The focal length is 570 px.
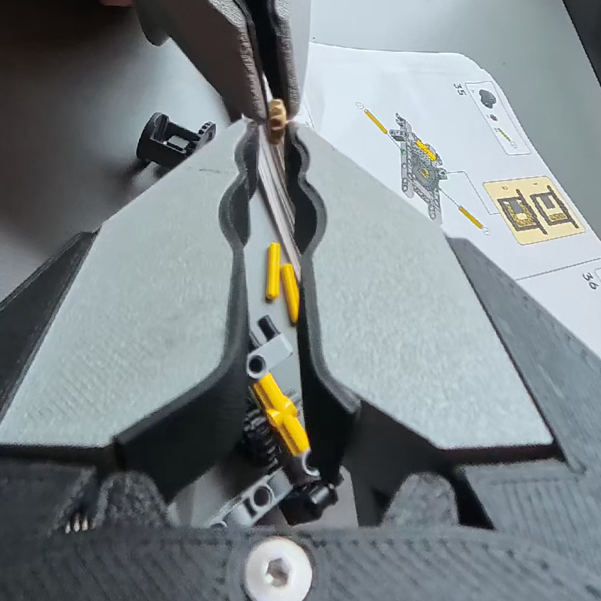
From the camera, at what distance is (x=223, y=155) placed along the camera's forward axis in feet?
0.37

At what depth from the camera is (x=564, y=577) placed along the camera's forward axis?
0.06m

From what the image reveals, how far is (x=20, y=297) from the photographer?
0.272 ft

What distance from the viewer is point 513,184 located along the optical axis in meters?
0.32

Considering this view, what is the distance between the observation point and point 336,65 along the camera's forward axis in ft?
0.94

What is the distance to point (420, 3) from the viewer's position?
36.2 cm

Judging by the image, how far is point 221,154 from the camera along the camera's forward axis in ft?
0.37

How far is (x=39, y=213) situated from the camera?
0.627 ft

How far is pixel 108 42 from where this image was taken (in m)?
0.23
